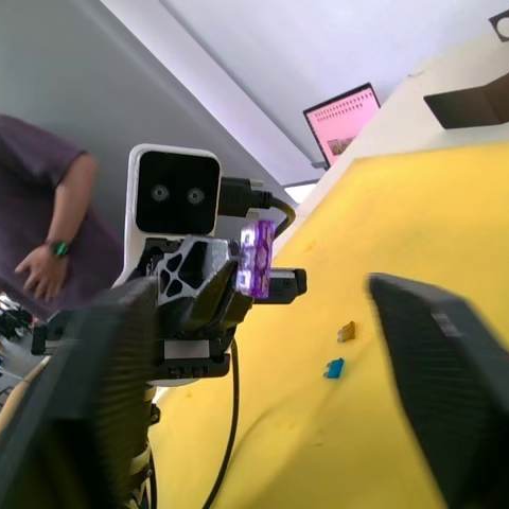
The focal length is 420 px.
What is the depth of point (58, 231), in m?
1.041
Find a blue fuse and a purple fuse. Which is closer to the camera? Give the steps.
Blue fuse: at (336, 365), depth ≈ 35.9 cm
Purple fuse: at (253, 273), depth ≈ 9.8 cm
Compare the depths: 9.8 < 35.9
Closer to the camera: purple fuse
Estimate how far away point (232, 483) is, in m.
0.360
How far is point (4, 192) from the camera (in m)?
1.046
